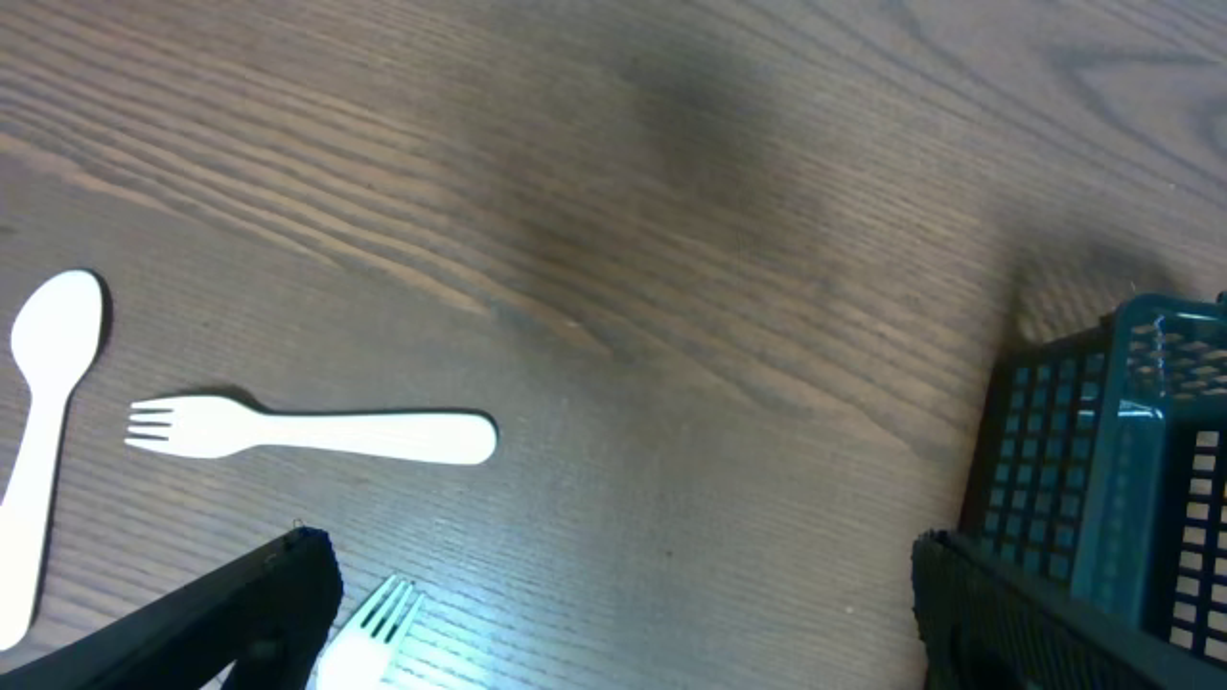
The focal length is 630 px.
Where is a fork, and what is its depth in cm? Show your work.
Position in the image: (206, 428)
Opposite edges: (130, 421), (495, 446)
Span in the image = sqrt((495 - 130)^2 + (446 - 421)^2) = 366 px
True span ≈ 16.1 cm
Distance from the camera = focal length * true span / span in the image = 630 * 16.1 / 366 = 27.7 cm
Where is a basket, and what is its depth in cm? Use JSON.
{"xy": [1093, 505], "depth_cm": 23.9}
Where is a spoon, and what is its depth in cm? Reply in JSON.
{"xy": [58, 326], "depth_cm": 27.4}
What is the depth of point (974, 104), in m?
0.35
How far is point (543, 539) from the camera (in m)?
0.29
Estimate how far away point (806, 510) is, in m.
0.31
